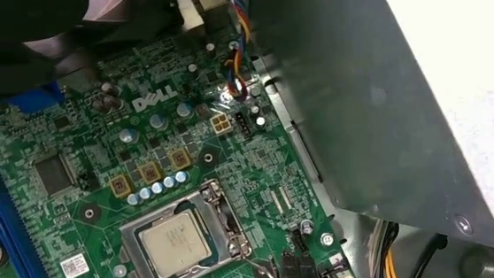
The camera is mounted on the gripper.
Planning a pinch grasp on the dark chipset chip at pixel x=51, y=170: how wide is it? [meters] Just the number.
0.016
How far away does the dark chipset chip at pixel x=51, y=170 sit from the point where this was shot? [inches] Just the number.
7.9
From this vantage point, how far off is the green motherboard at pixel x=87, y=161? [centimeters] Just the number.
20.4
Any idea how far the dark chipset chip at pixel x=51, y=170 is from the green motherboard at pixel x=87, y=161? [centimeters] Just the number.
1.9
